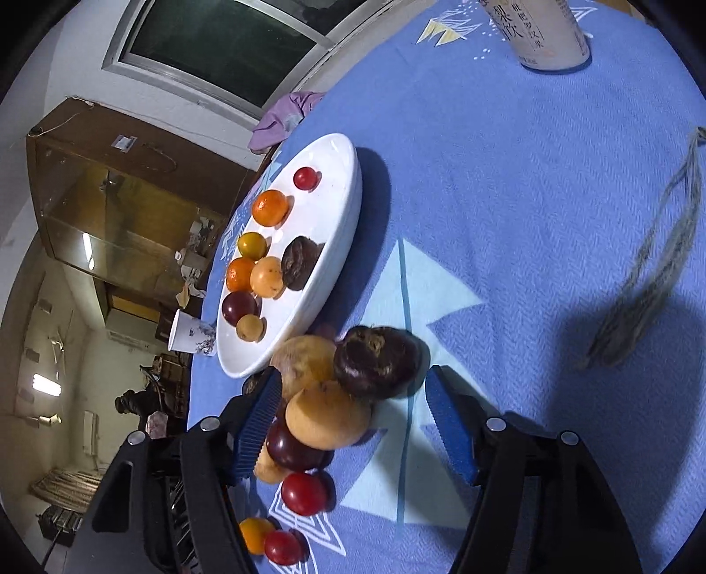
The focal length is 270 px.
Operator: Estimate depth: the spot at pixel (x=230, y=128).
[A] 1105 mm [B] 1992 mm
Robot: A
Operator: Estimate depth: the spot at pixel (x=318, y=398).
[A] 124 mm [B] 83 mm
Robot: A
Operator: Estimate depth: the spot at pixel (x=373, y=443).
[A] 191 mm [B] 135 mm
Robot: B
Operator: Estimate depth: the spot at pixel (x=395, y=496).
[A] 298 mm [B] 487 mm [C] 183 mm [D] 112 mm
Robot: D
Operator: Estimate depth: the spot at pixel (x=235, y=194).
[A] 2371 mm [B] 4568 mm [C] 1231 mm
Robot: C
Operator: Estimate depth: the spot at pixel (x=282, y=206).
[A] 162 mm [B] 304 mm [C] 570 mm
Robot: B
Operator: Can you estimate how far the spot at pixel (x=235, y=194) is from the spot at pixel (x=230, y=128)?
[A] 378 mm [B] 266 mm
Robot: A
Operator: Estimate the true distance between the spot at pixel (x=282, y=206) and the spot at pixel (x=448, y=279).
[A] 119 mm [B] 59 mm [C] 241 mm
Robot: C
